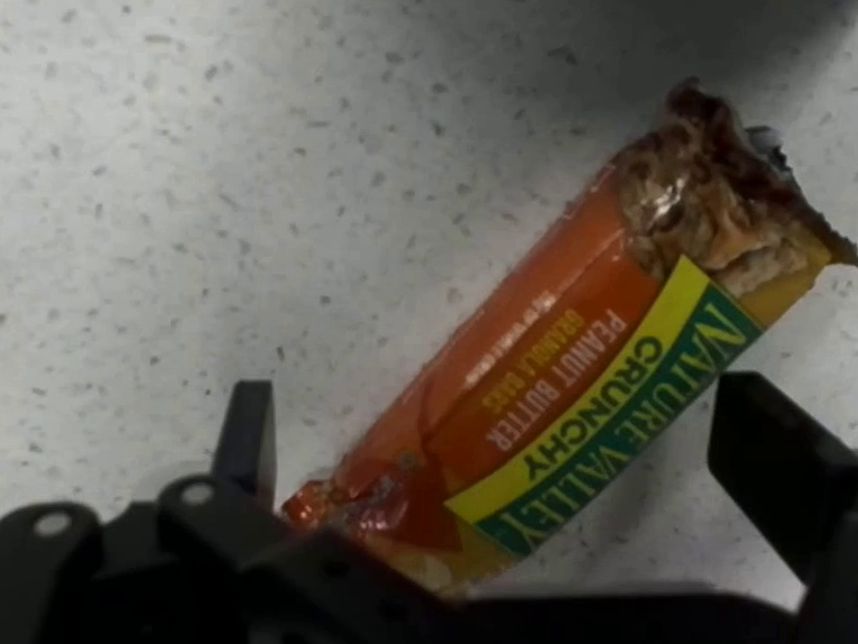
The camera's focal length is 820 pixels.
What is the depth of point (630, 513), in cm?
20.2
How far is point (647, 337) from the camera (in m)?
0.158
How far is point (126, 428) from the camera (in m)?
0.179
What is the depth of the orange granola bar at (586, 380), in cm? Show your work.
Real size ≈ 4.3 cm
Edges: (493, 292), (650, 440)
Apparent size = sqrt((650 - 493)^2 + (440 - 292)^2) = 216 px
Depth = focal length * real size / apparent size = 820 * 4.3 / 216 = 16.3 cm
